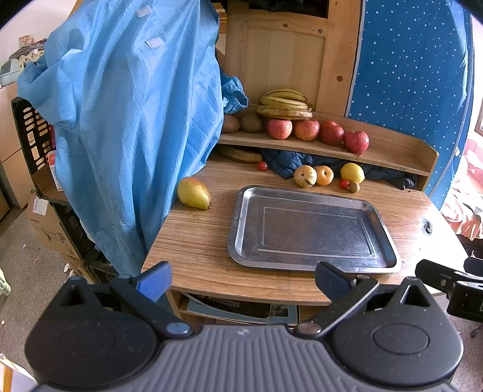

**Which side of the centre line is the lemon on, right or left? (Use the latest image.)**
right

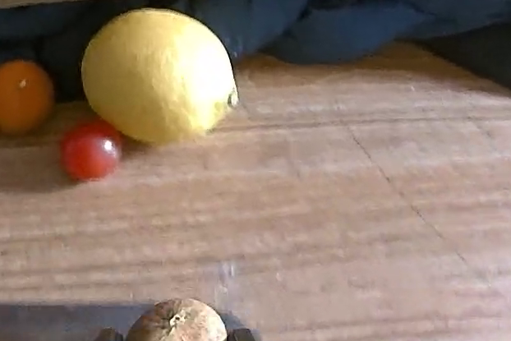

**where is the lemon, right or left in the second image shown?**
left

